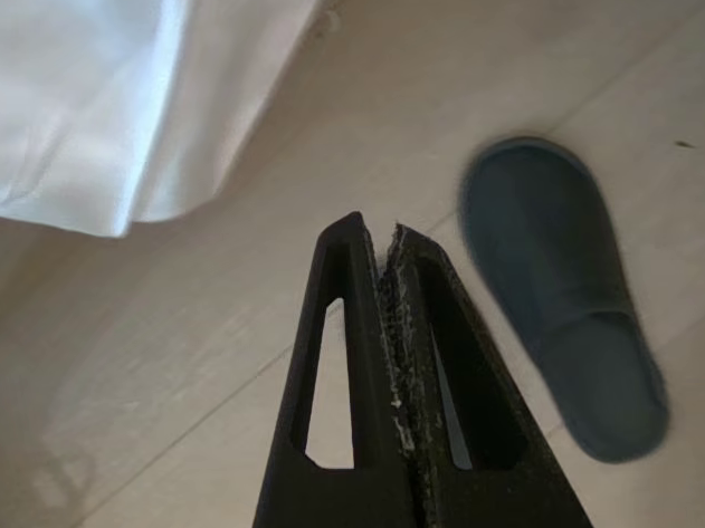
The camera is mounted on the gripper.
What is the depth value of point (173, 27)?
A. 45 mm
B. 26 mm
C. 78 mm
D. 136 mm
D
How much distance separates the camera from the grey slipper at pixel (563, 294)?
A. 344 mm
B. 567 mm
B
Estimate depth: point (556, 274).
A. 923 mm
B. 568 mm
B
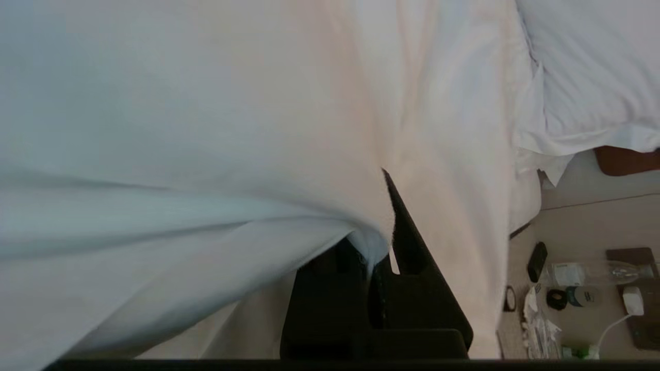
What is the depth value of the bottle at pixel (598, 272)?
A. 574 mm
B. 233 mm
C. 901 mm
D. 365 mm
C
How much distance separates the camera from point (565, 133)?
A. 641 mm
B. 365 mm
A
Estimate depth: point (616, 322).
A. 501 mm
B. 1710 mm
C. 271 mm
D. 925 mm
D
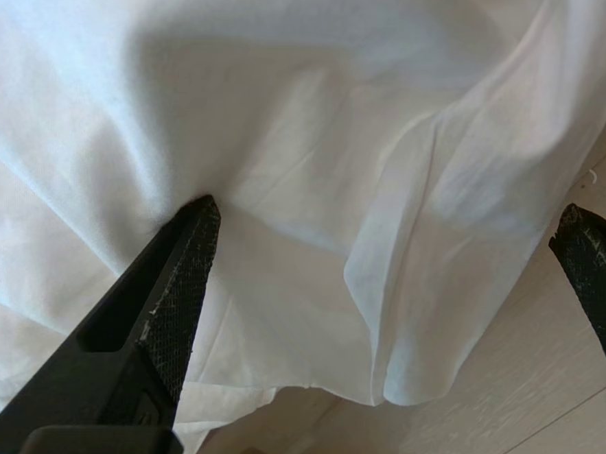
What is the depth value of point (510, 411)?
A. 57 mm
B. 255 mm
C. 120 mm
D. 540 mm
D
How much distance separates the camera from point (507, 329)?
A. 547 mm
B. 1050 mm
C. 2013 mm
A
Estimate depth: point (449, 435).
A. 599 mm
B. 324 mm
A
